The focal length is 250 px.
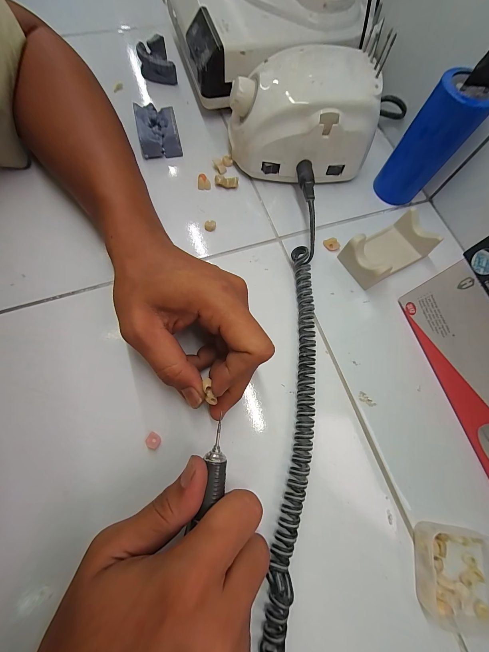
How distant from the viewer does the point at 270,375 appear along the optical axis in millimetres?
221

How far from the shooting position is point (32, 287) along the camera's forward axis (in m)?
0.230

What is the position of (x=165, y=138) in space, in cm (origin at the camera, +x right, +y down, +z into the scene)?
(-8.6, -20.6, 27.2)

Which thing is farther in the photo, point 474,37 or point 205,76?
point 474,37

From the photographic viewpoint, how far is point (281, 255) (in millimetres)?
261

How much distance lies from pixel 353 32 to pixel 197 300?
352 mm

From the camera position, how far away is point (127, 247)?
0.178 meters

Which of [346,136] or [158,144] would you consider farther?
[158,144]

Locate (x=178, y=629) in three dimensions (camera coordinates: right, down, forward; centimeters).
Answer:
(-2.9, 13.3, 10.8)

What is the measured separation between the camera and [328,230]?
0.274 metres

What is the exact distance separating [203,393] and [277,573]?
129mm

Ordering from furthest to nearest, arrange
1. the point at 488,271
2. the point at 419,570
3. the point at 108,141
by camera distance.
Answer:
the point at 108,141, the point at 419,570, the point at 488,271

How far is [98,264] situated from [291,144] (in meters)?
0.221

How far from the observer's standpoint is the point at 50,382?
8.19 inches

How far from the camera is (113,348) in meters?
0.219

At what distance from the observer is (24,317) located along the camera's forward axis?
22.1 cm

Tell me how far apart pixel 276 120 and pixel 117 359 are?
0.864 feet

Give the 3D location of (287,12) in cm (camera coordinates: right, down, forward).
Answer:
(4.3, -32.1, 25.3)

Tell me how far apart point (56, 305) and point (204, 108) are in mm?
277

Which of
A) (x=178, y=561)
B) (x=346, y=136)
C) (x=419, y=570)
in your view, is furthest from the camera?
(x=346, y=136)

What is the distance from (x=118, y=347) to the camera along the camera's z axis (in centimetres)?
22.0

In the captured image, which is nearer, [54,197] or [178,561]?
[178,561]

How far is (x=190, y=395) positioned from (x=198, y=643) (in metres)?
0.114
